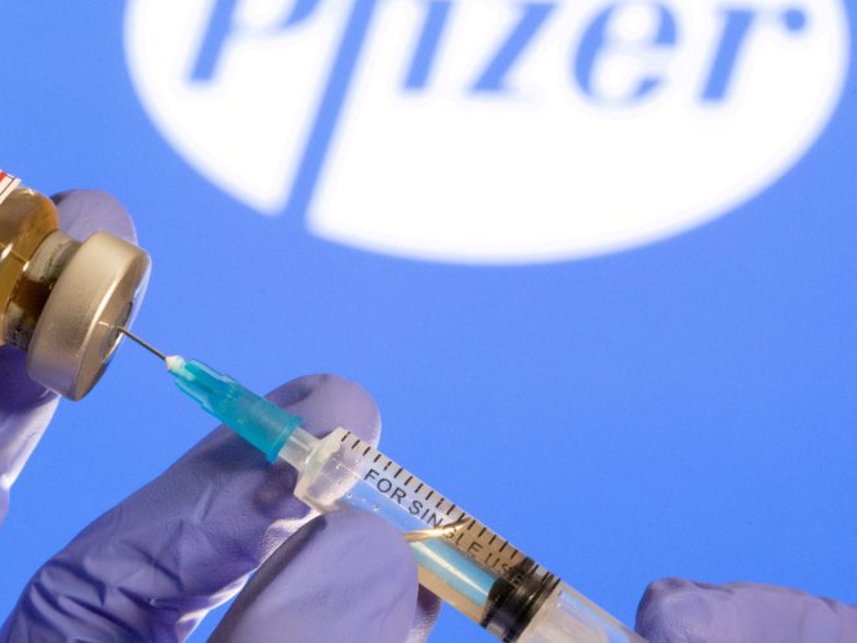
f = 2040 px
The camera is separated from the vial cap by 243 mm.
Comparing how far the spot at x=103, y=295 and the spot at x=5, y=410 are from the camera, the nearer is the spot at x=103, y=295.
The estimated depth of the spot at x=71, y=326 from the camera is 243 mm.
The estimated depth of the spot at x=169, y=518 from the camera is 279 mm.
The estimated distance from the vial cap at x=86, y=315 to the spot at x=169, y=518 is 48 mm.
